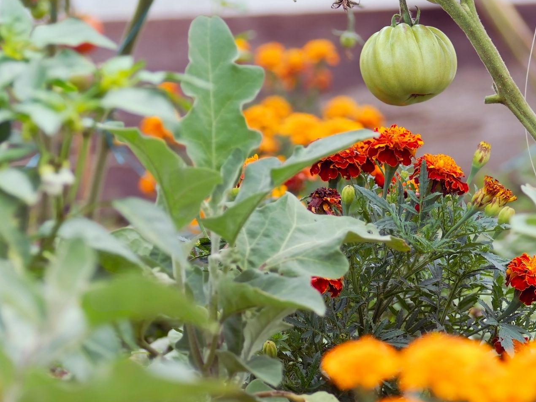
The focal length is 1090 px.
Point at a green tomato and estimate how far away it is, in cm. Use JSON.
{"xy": [407, 64], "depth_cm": 92.5}
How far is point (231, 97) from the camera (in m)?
0.807
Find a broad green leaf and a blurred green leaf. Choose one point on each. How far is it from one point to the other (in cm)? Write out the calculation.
Broad green leaf: at (301, 240), depth ~ 82.4 cm
Blurred green leaf: at (222, 96), depth ~ 80.7 cm
Difference in the image plane ~ 12.1 cm
Depth difference = 82.4 - 80.7 = 1.7 cm
Distance = sqrt(difference in the image plane**2 + depth difference**2) = sqrt(12.1**2 + 1.7**2) = 12.2 cm
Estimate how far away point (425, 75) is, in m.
0.931
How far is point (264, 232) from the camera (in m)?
0.824
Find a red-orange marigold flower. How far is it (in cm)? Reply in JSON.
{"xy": [344, 164], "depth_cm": 93.9}
